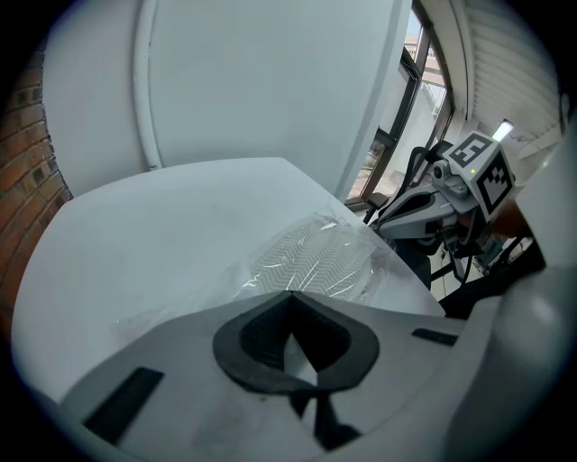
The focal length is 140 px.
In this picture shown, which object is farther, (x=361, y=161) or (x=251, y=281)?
(x=361, y=161)

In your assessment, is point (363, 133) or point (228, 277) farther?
point (363, 133)

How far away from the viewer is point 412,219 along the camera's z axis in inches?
5.46

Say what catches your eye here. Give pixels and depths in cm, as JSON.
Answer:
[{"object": "white flat footwear", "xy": [315, 257], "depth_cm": 17.3}]

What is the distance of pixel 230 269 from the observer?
0.455 ft

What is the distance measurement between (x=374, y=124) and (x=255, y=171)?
712mm

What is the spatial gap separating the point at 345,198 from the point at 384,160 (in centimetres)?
112.8

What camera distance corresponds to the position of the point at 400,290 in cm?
15.6

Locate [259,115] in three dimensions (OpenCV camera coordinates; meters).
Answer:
(-0.104, -0.384, 0.378)

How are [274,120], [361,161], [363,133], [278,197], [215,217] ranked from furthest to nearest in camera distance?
[361,161]
[363,133]
[274,120]
[278,197]
[215,217]

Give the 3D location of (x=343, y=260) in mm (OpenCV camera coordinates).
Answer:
(73, 44, 177)

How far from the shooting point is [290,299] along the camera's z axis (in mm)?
98

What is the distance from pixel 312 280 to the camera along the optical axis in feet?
0.494

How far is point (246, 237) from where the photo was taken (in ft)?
0.578

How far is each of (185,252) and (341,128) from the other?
758mm

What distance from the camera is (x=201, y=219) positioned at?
0.183 metres

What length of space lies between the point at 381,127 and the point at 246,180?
1594 mm

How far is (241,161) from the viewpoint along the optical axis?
37.3cm
